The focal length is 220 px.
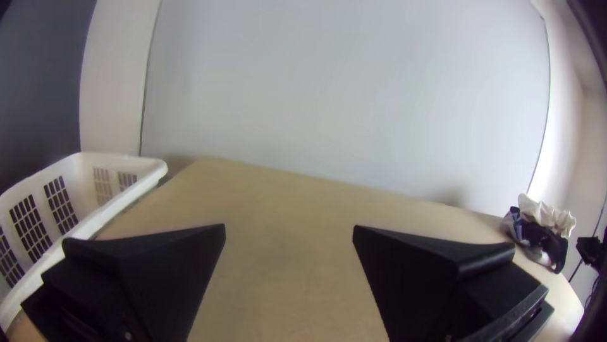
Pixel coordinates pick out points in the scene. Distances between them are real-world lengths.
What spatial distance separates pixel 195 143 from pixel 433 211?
29.96 inches

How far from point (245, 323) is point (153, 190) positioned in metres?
0.302

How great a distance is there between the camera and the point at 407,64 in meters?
0.535

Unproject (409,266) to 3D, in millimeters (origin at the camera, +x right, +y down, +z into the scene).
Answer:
(41, 31, 61)

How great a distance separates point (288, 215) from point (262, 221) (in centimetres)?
5.1

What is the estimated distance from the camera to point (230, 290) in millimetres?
197

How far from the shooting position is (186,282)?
0.216 ft

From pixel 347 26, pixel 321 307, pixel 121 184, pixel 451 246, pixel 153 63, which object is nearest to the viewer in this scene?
pixel 451 246

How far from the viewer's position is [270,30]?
54.1 cm

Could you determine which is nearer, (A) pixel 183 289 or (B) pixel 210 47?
(A) pixel 183 289

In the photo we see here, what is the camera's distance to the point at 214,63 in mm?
590

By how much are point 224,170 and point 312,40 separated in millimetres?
437

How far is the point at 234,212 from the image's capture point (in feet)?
1.074

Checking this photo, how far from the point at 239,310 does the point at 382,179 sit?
0.635 meters

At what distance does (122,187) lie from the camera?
434 millimetres

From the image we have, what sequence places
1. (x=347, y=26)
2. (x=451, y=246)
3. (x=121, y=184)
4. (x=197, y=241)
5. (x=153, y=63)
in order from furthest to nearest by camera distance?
(x=153, y=63)
(x=347, y=26)
(x=121, y=184)
(x=197, y=241)
(x=451, y=246)

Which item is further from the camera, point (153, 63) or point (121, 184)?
point (153, 63)

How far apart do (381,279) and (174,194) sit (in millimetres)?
347

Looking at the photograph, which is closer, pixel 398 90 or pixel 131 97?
pixel 398 90

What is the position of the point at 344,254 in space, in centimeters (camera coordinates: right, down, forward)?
(7.8, 11.0, 28.2)

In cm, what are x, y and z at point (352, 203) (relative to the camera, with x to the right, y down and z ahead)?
(13.2, 5.9, 43.5)

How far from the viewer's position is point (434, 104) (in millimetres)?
569

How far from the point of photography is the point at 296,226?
1.072 ft
